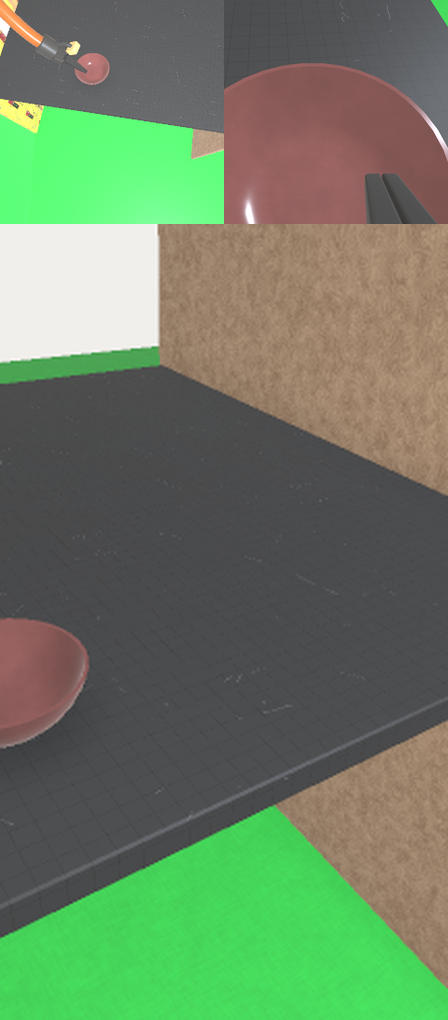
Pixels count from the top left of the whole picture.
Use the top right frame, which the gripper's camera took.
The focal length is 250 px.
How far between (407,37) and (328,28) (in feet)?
0.271

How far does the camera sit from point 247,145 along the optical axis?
0.523ft

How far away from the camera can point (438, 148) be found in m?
0.135

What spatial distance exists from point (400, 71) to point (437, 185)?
0.415ft

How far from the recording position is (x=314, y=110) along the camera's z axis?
17.6 centimetres

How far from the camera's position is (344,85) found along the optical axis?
0.550 ft

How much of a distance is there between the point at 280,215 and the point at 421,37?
0.719ft

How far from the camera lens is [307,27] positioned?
258 mm

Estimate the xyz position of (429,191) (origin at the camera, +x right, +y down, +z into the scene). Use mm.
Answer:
(51, 43, 134)

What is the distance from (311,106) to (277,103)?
23 mm

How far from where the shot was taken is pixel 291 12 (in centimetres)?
27.2

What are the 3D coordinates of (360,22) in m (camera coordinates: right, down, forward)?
(0.027, -0.096, 0.270)

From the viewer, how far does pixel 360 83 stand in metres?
0.164

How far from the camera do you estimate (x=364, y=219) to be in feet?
0.490

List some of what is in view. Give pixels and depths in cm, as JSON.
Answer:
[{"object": "bowl", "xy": [308, 153], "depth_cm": 17.3}]
